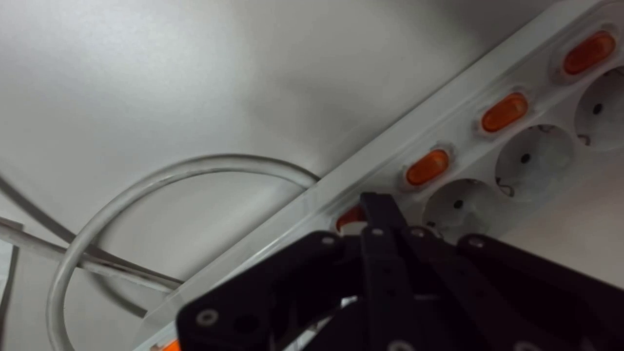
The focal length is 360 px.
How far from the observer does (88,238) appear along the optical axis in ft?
0.686

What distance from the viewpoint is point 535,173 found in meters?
0.187

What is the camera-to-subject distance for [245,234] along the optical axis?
0.230 meters

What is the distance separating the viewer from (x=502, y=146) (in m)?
0.169

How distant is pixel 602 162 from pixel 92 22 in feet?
0.851

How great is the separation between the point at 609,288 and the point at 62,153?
0.251 m

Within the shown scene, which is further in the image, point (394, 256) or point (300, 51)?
point (300, 51)

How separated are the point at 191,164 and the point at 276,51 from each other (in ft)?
0.259

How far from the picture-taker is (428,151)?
17.1 centimetres

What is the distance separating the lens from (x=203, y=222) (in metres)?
0.225

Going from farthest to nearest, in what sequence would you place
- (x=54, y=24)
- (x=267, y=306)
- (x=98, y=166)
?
(x=98, y=166) > (x=54, y=24) > (x=267, y=306)

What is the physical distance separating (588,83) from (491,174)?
56 millimetres

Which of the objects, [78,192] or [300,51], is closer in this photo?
[300,51]

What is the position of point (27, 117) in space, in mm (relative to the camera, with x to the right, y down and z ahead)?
(-155, -32, 193)

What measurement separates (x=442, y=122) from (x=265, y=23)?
10.0cm

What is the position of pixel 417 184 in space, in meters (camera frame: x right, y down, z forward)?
(0.050, 0.003, 0.174)

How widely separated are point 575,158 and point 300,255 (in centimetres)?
14.9

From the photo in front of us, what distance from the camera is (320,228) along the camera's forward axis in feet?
0.603

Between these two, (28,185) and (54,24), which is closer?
(54,24)

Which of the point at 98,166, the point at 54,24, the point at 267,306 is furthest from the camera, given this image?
the point at 98,166

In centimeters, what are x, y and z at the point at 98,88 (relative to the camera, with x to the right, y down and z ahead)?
(-11.4, -4.7, 18.9)

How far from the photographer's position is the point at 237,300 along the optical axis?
0.091 m

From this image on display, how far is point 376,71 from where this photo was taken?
0.193m
